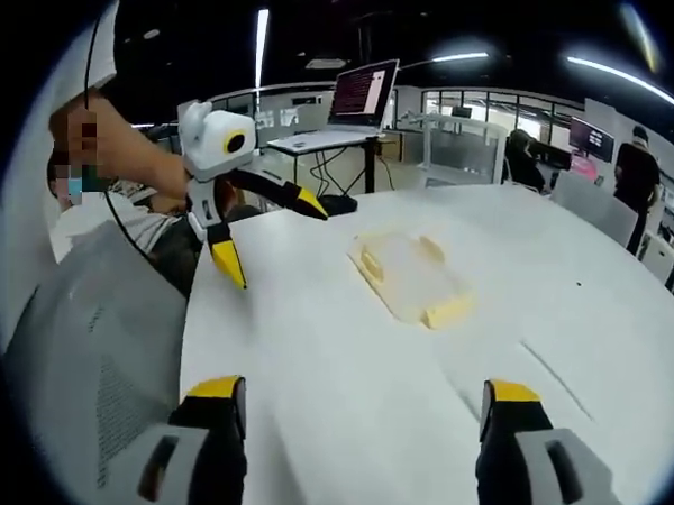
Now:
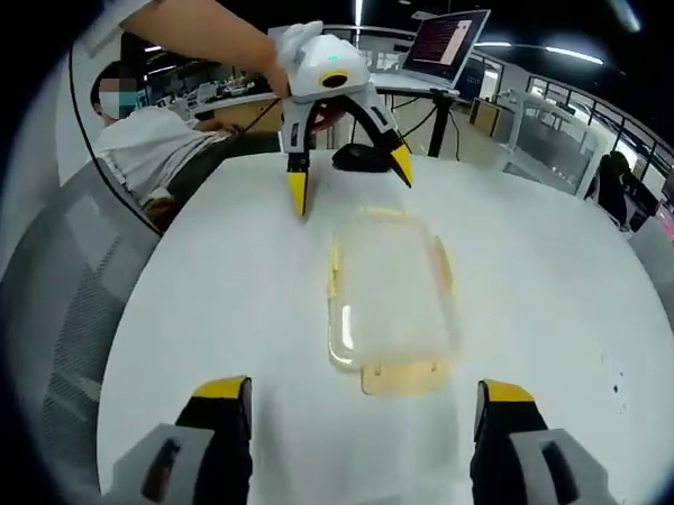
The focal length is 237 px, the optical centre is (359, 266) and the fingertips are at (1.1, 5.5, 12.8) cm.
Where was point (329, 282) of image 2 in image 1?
[368, 278]
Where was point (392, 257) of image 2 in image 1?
[396, 257]
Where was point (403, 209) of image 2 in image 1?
[382, 230]
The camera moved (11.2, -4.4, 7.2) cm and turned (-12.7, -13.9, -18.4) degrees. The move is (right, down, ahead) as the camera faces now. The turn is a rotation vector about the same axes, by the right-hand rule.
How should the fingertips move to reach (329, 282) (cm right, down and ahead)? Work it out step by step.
Same point in image 1: (368, 278)
Lens distortion: small
With the camera's turn undone = (368, 278) rotated by (12.7, 13.9, 18.4) degrees = (431, 237)
Disparity in x = 431 − 329 = 102 px
Pixels from centre = 431 − 359 = 72 px
Depth = (focal length × move right − pixels from centre × move ahead) ÷ disparity = (237 × 11.2 − 72 × 7.2) ÷ 102 = (2654.4 − 518.4) ÷ 102 = 2136 ÷ 102 = 20.9 cm
Right of the camera = (x − centre x) × depth ÷ focal length = (329 − 359) × 20.9 ÷ 237 = -2.6 cm
Down from the camera = (y − centre y) × depth ÷ focal length = (282 − 266) × 20.9 ÷ 237 = 1.4 cm
Offset = (right, down, depth) − fingertips = (-2.6, 1.4, 20.9) − (1.1, 5.5, 12.8) = (-3.7, -4.1, 8.1) cm
Would the fingertips close on that exact spot? no
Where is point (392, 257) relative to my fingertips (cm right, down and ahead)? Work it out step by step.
Same point in image 1: (396, 257)
Lens distortion: small
With the camera's turn undone = (396, 257) rotated by (12.7, 13.9, 18.4) degrees = (470, 225)
Disparity in x = 470 − 392 = 78 px
Pixels from centre = 470 − 359 = 111 px
Depth = (focal length × move right − pixels from centre × move ahead) ÷ disparity = (237 × 11.2 − 111 × 7.2) ÷ 78 = (2654.4 − 799.2) ÷ 78 = 1855.2 ÷ 78 = 23.8 cm
Right of the camera = (x − centre x) × depth ÷ focal length = (392 − 359) × 23.8 ÷ 237 = 3.3 cm
Down from the camera = (y − centre y) × depth ÷ focal length = (257 − 266) × 23.8 ÷ 237 = -0.9 cm
Offset = (right, down, depth) − fingertips = (3.3, -0.9, 23.8) − (1.1, 5.5, 12.8) = (2.2, -6.4, 11.0) cm
Would the fingertips close on that exact spot? no
